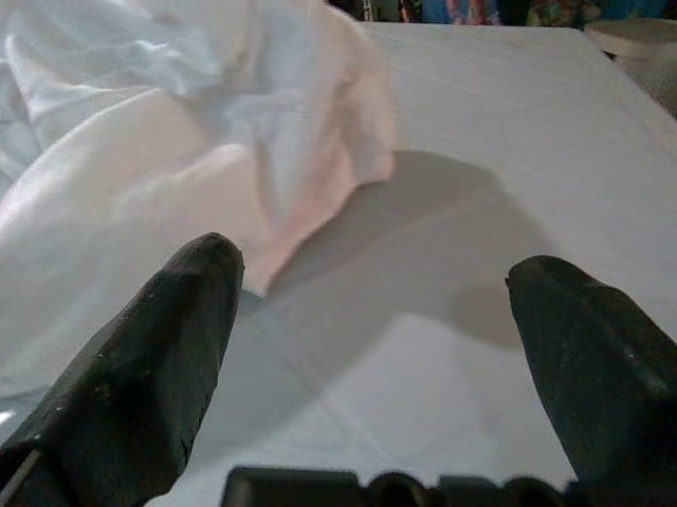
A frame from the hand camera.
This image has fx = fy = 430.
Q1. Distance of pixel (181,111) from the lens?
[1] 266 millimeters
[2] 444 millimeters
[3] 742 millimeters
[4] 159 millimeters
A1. [4]

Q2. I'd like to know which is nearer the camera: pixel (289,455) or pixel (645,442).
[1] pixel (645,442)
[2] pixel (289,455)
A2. [1]

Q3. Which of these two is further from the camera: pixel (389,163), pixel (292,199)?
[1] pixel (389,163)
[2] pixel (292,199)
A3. [1]

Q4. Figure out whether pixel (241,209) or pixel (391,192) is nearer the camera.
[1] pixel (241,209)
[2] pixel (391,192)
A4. [1]

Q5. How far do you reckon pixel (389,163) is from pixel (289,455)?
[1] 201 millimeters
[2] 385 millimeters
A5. [1]

